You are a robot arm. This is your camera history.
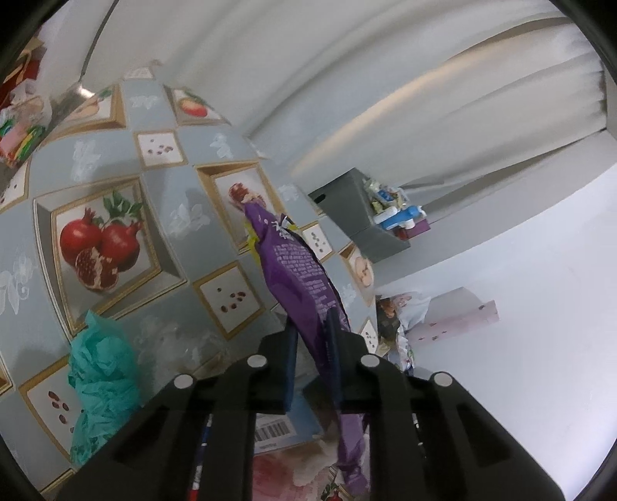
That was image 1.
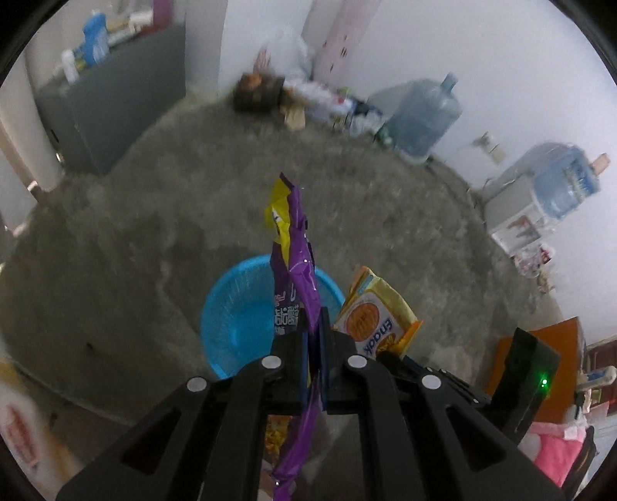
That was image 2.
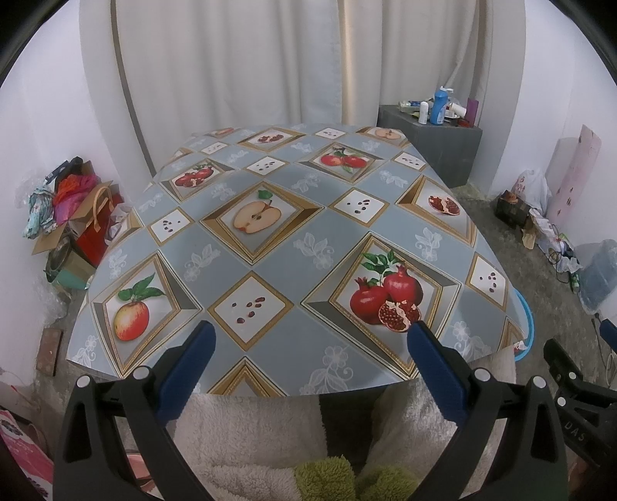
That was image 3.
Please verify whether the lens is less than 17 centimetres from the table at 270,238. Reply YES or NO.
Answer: NO.
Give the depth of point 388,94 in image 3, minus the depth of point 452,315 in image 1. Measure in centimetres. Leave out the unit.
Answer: -49.3
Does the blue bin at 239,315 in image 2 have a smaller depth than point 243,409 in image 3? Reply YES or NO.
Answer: NO.
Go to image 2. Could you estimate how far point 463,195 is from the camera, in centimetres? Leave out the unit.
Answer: 103.4
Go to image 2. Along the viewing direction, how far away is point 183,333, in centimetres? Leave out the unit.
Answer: 50.0
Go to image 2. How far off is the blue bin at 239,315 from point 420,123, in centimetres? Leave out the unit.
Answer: 101.8
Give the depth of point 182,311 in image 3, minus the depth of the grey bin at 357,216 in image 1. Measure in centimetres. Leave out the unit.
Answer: -76.1
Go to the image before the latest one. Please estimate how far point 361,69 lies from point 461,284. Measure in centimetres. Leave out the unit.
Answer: 109.3
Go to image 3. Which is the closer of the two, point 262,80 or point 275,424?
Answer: point 275,424
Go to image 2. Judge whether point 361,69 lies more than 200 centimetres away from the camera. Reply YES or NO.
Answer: NO.
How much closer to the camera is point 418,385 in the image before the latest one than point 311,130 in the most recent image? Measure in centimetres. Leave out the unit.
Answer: 48.4
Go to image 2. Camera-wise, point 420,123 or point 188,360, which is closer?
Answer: point 188,360
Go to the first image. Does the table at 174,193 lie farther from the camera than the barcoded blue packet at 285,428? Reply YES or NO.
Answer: YES.
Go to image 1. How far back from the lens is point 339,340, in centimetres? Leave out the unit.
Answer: 9.4
